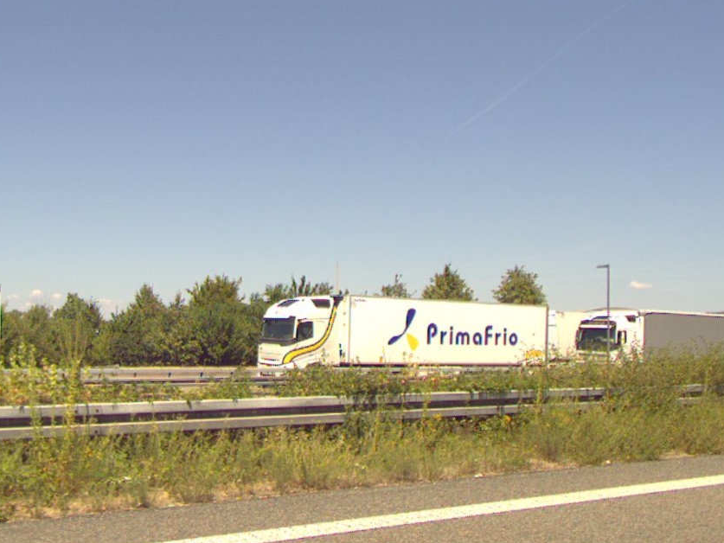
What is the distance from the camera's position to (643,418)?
12.0 metres

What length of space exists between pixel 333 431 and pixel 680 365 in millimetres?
7482

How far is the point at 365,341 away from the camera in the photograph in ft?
127

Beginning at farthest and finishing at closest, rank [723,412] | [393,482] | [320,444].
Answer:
1. [723,412]
2. [320,444]
3. [393,482]

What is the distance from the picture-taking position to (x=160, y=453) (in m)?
7.73

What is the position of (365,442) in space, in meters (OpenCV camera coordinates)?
(0.01, 1.63, 8.61)

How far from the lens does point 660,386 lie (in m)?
13.8

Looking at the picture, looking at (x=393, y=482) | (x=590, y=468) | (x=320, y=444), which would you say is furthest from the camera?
(x=590, y=468)

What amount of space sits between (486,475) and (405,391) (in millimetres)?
1754

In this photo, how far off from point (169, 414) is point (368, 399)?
2724 mm

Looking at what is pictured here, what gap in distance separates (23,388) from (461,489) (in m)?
4.10

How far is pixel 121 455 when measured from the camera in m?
7.59

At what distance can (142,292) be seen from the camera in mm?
76497

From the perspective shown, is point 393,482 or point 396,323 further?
point 396,323

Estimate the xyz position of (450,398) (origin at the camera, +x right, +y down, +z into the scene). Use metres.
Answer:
(1.06, 1.53, 11.07)

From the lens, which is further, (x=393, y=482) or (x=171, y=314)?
(x=171, y=314)

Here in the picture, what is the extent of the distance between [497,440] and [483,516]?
3140 millimetres

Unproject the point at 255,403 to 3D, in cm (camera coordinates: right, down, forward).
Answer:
(-114, 137, 910)

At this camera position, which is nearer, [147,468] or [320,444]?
[147,468]

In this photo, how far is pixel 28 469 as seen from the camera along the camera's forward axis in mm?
6748

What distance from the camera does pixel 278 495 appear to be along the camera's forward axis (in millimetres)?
7340

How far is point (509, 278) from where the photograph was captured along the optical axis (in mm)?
68846

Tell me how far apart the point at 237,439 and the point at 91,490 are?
2.31 m
